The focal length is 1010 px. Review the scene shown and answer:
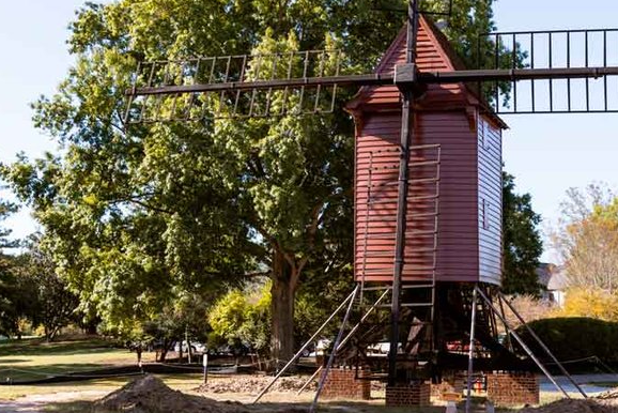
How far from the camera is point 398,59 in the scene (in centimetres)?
2111

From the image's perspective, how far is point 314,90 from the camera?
24.2 m

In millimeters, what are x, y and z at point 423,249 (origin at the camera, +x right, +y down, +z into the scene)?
(2345, 881, 20540)

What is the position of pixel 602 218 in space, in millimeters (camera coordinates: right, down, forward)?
(18427, 797, 62260)

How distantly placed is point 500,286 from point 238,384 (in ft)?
22.9

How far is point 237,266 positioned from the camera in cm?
2813

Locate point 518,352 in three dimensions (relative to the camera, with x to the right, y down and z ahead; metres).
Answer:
(5.19, 3.63, 24.93)

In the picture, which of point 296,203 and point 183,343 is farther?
point 183,343

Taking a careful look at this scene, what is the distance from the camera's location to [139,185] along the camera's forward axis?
91.1 feet

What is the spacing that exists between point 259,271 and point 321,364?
5736 millimetres

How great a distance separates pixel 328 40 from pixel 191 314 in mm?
17607

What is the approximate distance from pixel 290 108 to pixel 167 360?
23.7m

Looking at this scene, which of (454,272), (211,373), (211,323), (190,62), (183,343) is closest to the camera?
(454,272)

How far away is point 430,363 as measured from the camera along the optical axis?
20.6 meters

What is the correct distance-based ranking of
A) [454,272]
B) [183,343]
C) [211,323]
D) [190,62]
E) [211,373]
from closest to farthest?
[454,272] → [190,62] → [211,373] → [211,323] → [183,343]

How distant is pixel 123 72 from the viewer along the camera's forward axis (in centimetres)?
2798

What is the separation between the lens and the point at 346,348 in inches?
844

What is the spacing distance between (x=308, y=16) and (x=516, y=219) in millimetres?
8197

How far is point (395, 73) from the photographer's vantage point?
796 inches

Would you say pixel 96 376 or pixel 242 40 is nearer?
pixel 242 40

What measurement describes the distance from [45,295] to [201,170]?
4294 centimetres

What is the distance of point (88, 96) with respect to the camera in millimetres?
28330
